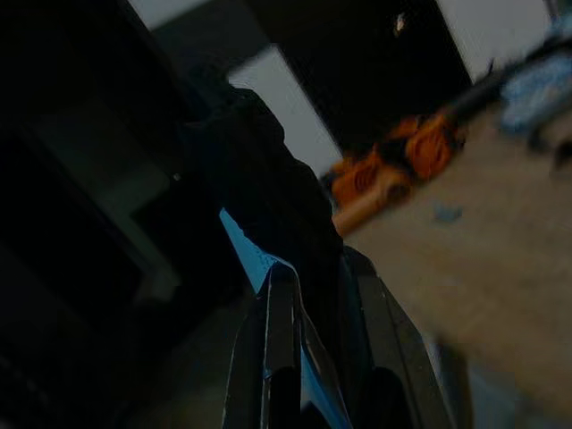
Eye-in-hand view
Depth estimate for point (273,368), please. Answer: 6.6 centimeters
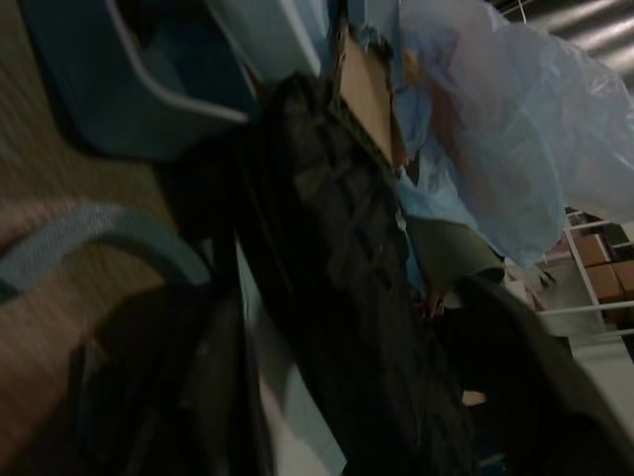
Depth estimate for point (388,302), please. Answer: 10.8 centimeters
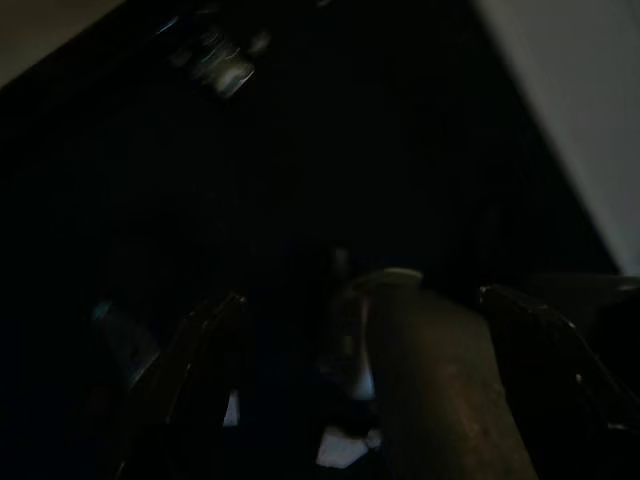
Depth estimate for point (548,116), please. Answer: 63.9 centimeters
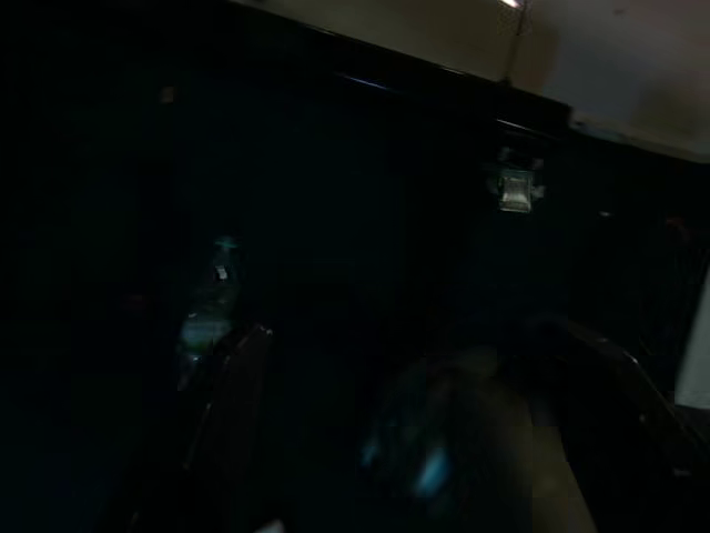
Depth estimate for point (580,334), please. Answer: 9.3 centimeters
